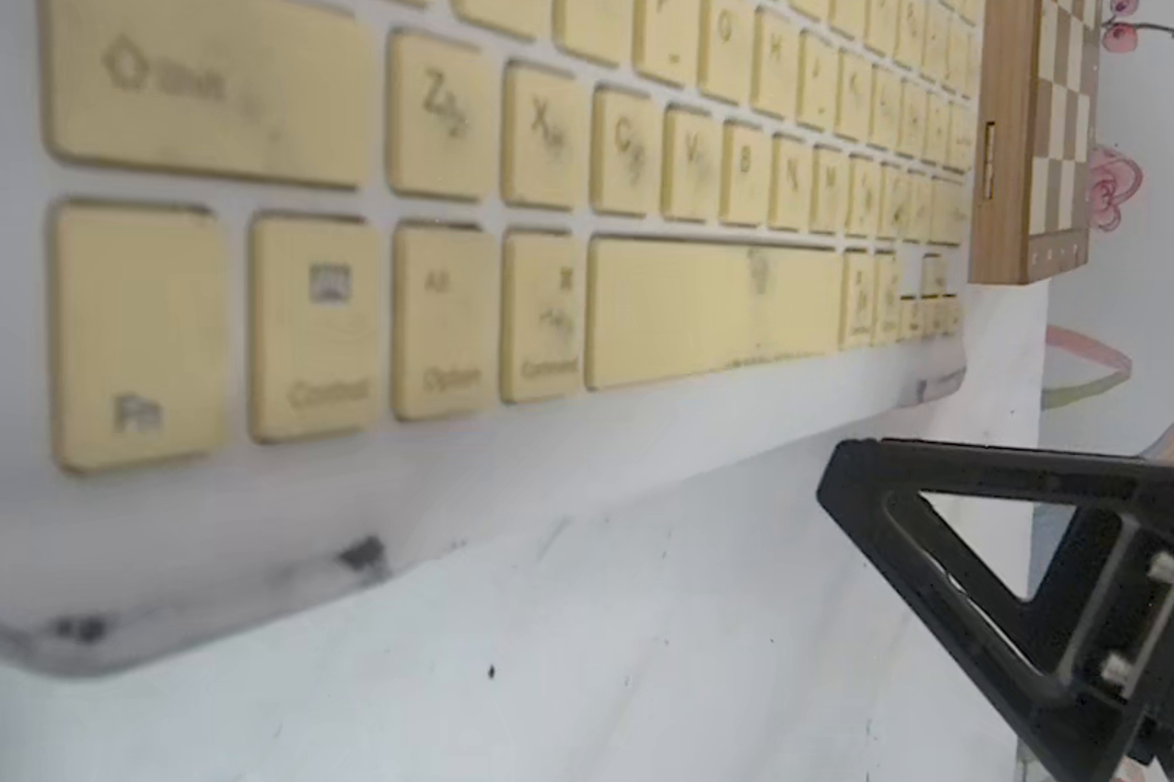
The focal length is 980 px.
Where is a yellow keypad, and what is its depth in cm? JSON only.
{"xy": [146, 303], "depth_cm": 7.2}
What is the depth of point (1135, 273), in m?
0.58
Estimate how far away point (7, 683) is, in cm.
10.2
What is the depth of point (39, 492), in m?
0.07
